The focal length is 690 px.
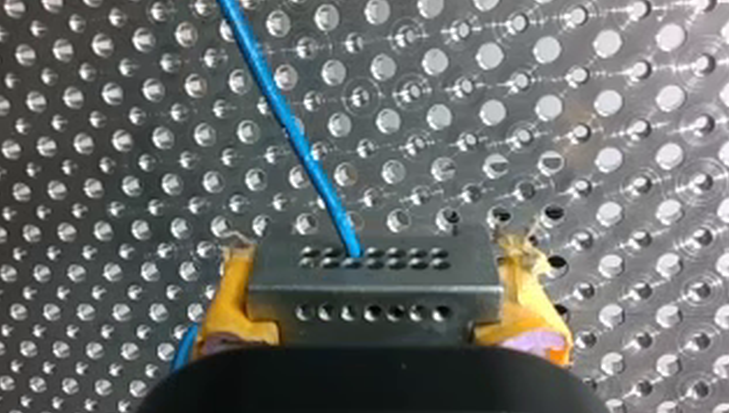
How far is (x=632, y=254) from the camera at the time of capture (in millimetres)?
256

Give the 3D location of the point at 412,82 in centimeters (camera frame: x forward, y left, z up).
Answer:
(26.3, -1.8, 4.7)

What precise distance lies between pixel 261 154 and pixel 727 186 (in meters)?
0.176

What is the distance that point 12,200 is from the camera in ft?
1.088

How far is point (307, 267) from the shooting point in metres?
0.121

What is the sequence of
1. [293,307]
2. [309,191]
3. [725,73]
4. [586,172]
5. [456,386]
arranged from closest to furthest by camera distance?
[456,386], [293,307], [725,73], [586,172], [309,191]

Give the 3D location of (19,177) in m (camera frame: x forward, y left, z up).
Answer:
(0.327, 0.160, 0.013)

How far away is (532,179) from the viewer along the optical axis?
0.260 m

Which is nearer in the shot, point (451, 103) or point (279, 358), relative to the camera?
point (279, 358)

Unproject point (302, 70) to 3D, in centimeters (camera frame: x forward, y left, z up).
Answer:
(27.4, 2.4, 5.3)

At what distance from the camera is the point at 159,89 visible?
0.976ft

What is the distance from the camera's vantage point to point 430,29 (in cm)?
25.7

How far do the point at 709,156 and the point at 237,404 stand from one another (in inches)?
8.42

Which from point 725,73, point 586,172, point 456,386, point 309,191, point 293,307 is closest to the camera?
point 456,386

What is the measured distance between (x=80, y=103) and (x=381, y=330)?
239mm

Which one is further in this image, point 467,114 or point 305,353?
point 467,114

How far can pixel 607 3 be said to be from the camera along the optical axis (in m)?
0.238

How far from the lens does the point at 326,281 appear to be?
11.8 centimetres

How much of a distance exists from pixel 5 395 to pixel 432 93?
27.8cm

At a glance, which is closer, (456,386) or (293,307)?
(456,386)

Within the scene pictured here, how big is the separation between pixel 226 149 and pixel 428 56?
0.308 feet

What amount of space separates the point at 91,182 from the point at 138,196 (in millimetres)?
25

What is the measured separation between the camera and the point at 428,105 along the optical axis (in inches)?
10.39
